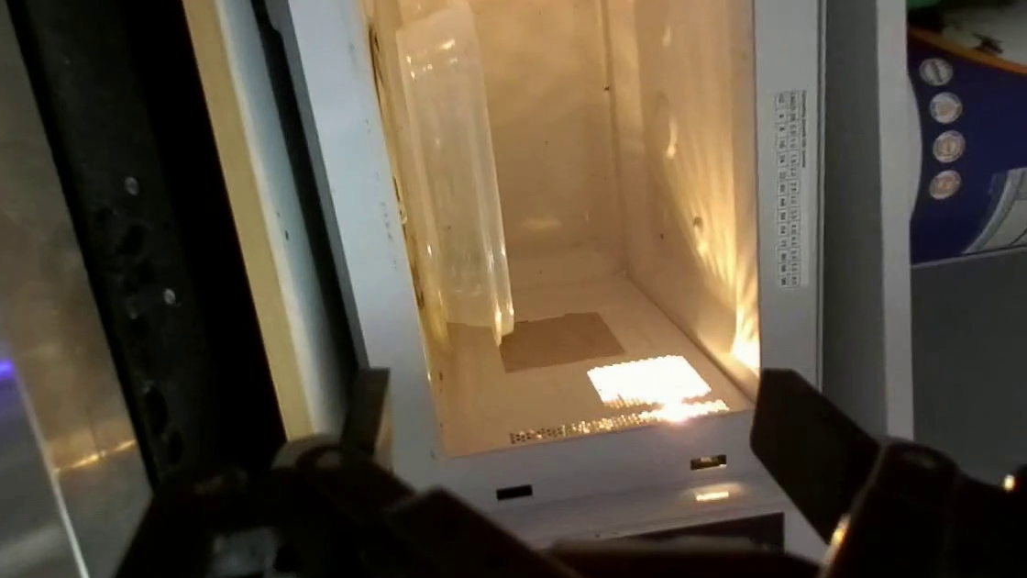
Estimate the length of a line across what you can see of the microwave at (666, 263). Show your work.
True size ≈ 38.6 cm
Opposite edges: (246, 263), (906, 263)
Apparent size = 906 - 246 = 660 px
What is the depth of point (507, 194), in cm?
75.7
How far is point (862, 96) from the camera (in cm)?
37.8
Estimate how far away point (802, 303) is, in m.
0.416
